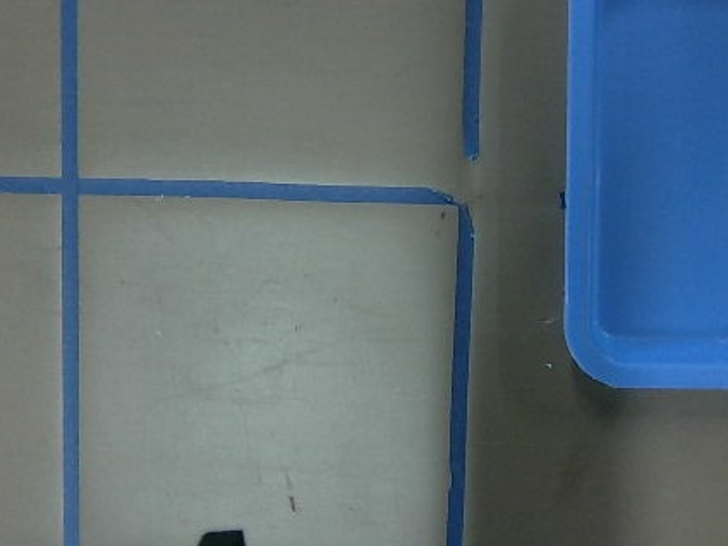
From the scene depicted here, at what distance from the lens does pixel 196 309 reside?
1.654 ft

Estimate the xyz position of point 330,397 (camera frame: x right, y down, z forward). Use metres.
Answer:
(-0.020, 0.077, 0.502)

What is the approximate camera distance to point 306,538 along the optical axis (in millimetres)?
514

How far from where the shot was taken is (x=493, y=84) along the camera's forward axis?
0.471m

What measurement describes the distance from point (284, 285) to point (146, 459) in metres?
0.141

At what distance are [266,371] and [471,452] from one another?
13.7cm

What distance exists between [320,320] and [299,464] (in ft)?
0.304

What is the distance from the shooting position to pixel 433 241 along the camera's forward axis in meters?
0.484

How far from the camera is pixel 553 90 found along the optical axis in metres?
0.467

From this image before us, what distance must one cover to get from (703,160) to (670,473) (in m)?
0.195

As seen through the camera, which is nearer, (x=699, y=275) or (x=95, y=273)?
(x=699, y=275)

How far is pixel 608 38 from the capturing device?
0.457 meters

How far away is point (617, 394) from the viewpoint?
19.06 inches

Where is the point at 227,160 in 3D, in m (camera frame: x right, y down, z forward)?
(-0.083, -0.069, 0.492)

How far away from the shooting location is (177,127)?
0.492m

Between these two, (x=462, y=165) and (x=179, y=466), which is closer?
(x=462, y=165)

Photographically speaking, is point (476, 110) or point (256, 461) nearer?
point (476, 110)

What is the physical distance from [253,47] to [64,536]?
0.331 meters

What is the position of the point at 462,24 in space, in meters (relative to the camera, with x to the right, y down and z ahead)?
(0.059, -0.148, 0.468)

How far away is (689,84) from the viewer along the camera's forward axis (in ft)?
1.497

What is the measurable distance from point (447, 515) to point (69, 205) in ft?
0.994
